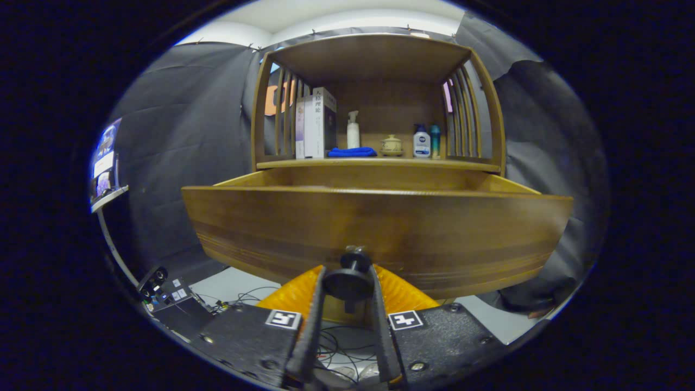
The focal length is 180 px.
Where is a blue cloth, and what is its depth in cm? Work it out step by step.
Position in the image: (355, 152)
Opposite edges: (328, 152), (375, 151)
Apparent size = √((375 − 328)² + (152 − 151)²) = 47 px
Physical size ≈ 14.6 cm
Distance = focal length × physical size ÷ apparent size = 180 × 14.6 ÷ 47 = 55.9 cm
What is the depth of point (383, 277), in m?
0.120
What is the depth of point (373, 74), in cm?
49.4
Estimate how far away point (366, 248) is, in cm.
14.4
